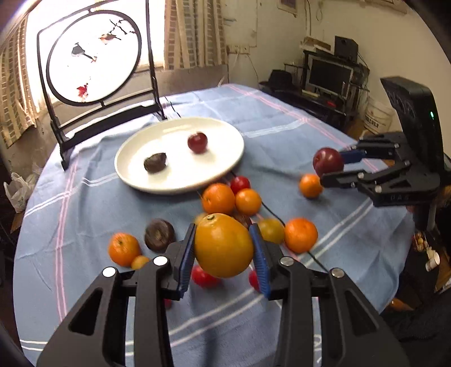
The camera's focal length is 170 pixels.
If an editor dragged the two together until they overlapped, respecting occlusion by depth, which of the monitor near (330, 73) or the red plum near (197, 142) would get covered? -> the monitor
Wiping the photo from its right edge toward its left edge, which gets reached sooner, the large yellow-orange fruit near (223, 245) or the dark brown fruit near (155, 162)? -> the large yellow-orange fruit
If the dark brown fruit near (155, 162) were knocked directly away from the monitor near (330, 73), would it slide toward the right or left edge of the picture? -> left
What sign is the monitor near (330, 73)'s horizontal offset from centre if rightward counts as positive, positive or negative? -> positive
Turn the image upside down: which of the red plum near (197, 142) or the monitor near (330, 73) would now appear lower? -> the monitor
